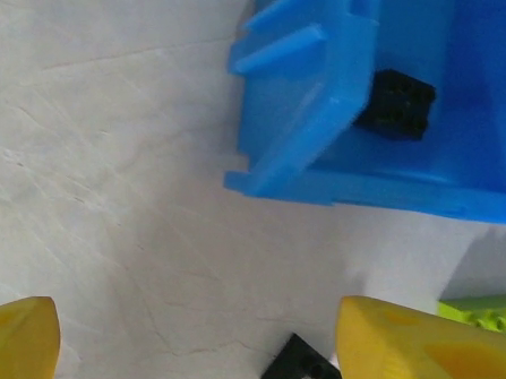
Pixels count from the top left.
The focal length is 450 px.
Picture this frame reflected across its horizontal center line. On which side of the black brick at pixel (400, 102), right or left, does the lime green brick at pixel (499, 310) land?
Right.
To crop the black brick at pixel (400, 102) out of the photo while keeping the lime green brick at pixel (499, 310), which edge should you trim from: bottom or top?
Top.
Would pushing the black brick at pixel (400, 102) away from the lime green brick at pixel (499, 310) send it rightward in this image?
No.
